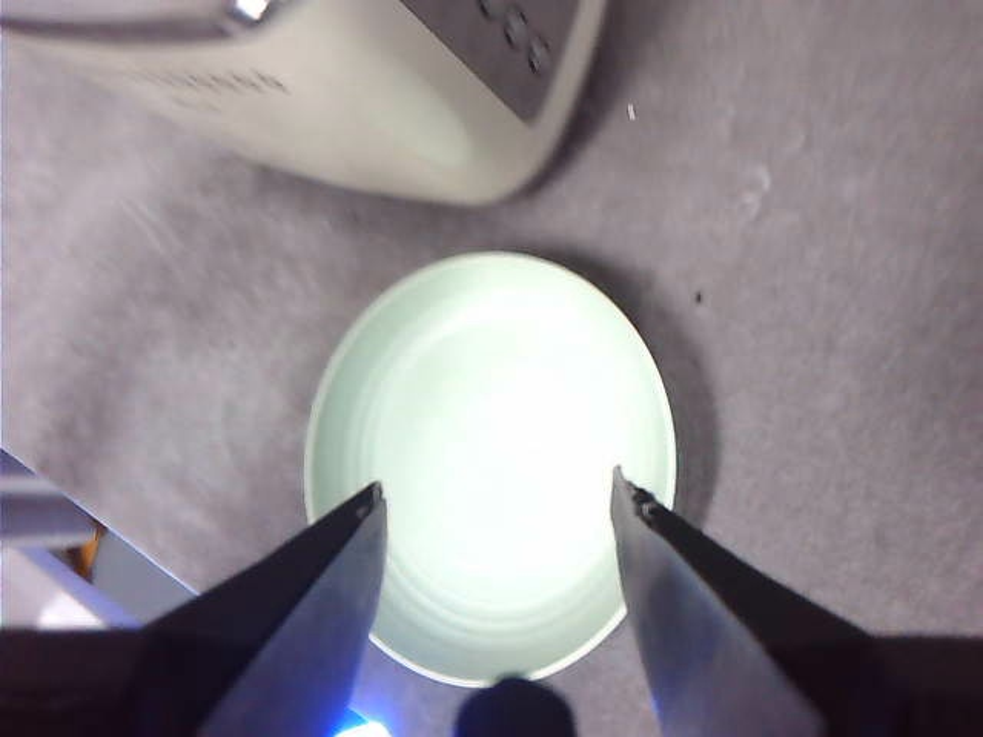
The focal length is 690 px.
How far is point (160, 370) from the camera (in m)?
0.494
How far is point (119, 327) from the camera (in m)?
0.525
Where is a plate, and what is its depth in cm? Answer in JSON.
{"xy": [493, 352], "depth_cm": 34.7}
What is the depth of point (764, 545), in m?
0.284
